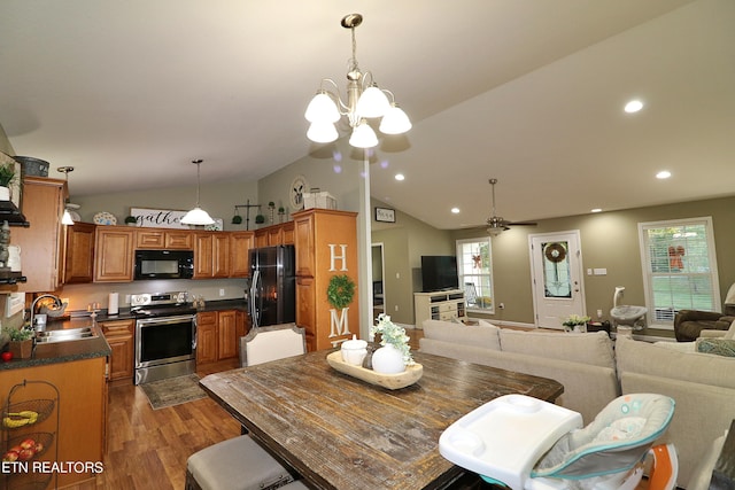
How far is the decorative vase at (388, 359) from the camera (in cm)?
161.5
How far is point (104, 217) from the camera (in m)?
4.508
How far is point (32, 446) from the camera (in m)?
2.026
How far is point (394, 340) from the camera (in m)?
1.692
